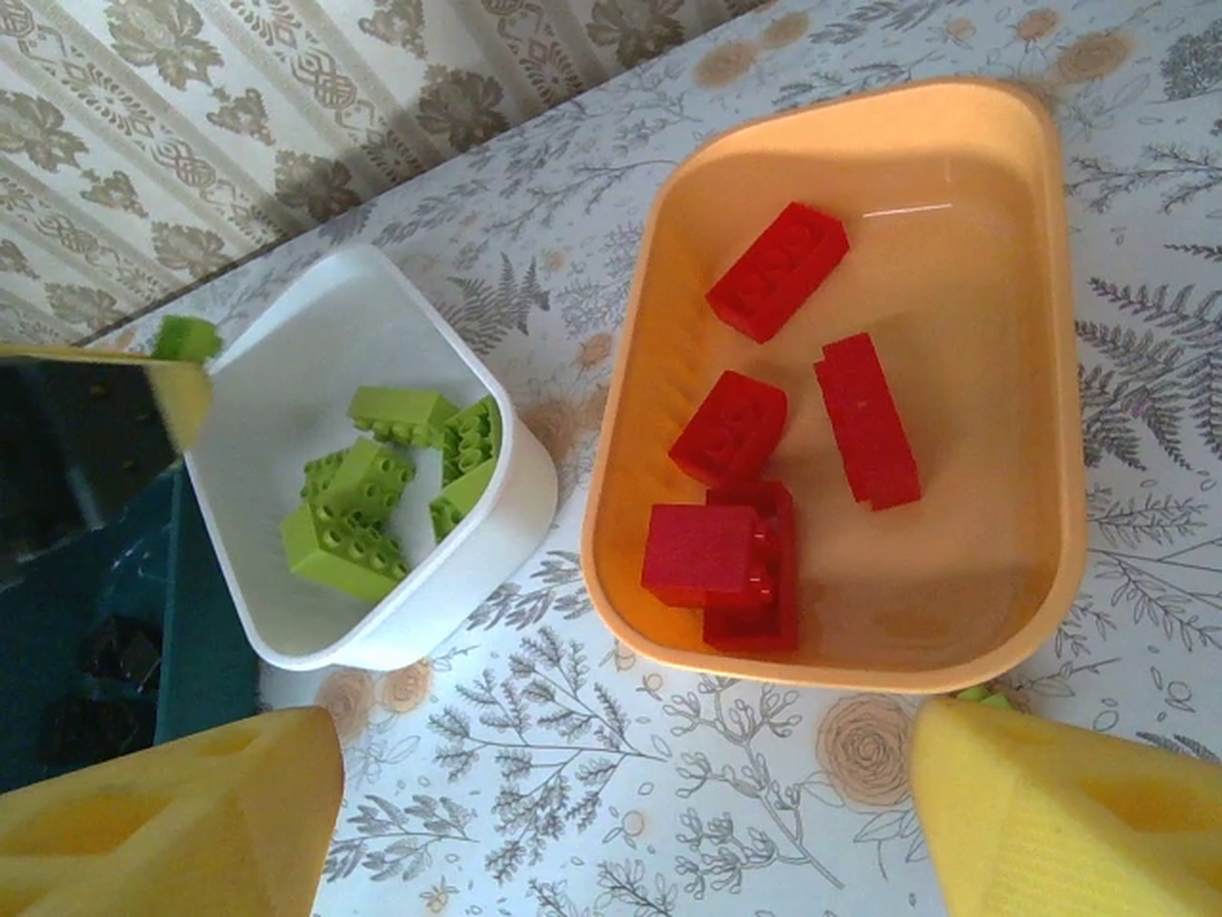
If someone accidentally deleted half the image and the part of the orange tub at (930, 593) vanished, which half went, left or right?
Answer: right
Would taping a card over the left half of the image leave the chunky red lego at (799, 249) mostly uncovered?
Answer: yes
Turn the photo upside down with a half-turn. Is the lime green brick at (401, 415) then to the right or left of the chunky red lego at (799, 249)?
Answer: right
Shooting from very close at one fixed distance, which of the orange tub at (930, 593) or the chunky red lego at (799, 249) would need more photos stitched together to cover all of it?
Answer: the orange tub
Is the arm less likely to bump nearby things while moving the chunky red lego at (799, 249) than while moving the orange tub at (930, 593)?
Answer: yes
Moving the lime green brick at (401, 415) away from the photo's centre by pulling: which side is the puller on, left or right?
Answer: left
